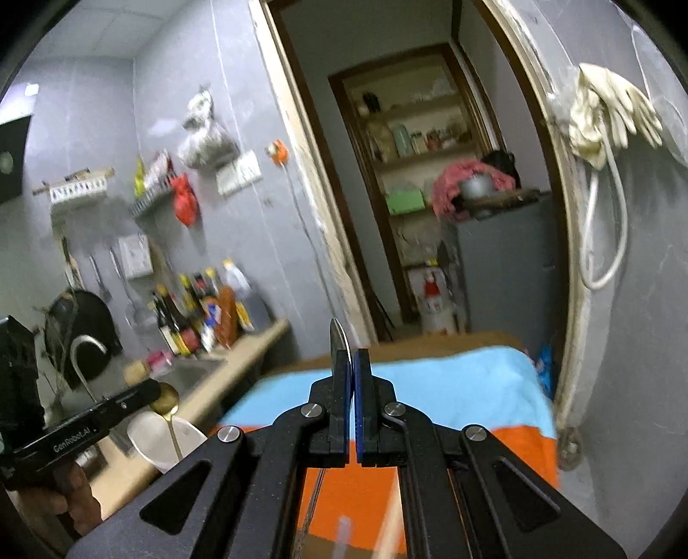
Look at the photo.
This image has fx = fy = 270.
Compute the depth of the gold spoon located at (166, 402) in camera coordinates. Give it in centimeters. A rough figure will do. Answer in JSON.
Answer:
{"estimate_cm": 16}
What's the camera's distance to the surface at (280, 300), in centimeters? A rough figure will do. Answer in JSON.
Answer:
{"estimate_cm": 85}
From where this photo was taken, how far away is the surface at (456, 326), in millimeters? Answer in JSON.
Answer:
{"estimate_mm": 1659}
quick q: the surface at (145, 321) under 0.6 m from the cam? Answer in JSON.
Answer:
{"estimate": false}
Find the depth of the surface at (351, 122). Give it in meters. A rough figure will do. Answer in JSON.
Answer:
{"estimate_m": 1.65}
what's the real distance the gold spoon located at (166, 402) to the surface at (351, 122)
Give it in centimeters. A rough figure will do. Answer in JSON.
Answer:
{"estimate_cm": 199}
